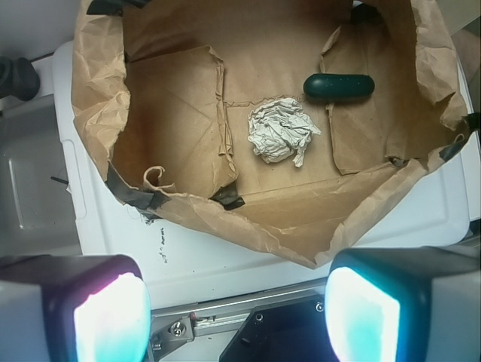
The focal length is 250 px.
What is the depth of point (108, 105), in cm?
14.0
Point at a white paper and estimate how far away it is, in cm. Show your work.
Pixel: (282, 130)
Edges: (260, 106), (302, 161)
Size in pixels = √((302 - 260)² + (161 - 106)²) = 69 px
Real size ≈ 6.4 cm
Depth = focal length × real size / size in pixels = 250 × 6.4 / 69 = 23.2 cm
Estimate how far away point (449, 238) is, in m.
0.242
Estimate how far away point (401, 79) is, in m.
0.223
